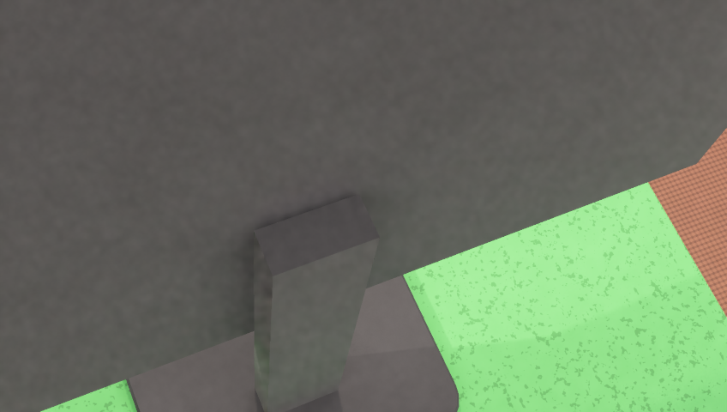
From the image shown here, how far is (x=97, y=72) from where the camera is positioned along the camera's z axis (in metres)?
0.31

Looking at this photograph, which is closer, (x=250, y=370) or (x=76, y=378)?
(x=76, y=378)

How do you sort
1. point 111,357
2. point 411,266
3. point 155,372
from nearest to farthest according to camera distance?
point 111,357
point 411,266
point 155,372

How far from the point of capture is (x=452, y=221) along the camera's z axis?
581 millimetres

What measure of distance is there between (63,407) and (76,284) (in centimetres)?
29.1

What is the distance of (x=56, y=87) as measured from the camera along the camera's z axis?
0.31m

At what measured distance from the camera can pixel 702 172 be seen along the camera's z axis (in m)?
1.84

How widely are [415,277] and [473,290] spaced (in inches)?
1.84

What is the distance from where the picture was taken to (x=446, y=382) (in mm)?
726

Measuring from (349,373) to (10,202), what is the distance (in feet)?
1.31

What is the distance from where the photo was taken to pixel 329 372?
659 millimetres

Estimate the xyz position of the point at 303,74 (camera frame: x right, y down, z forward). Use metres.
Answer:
(-0.022, -0.049, 0.367)

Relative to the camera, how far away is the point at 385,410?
0.71 m

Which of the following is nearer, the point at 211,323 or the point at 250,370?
the point at 211,323

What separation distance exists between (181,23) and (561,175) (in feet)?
1.09

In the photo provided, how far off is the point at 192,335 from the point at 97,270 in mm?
135

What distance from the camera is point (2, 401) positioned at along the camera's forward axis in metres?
0.53

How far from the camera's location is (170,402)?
70.0 cm

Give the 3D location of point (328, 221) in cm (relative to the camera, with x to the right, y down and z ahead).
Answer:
(-1.7, 0.7, 47.5)

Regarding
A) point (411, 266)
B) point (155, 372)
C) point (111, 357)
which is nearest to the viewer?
point (111, 357)

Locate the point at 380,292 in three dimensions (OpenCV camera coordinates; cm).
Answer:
(1.3, 6.6, 75.2)

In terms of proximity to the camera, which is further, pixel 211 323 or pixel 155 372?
pixel 155 372

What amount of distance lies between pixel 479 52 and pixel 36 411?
337 mm
